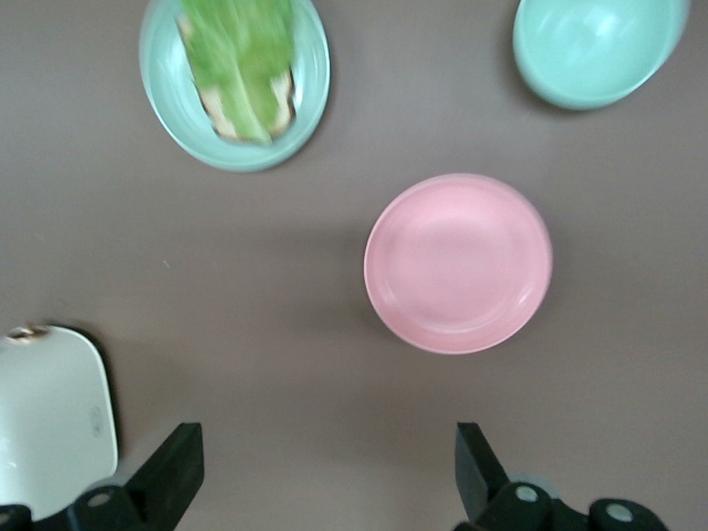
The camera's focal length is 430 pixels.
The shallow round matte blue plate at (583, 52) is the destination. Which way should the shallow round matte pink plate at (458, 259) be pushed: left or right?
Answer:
right
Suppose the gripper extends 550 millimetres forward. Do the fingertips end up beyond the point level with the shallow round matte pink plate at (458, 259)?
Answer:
yep
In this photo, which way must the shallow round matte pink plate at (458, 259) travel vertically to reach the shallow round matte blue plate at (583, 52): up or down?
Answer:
up
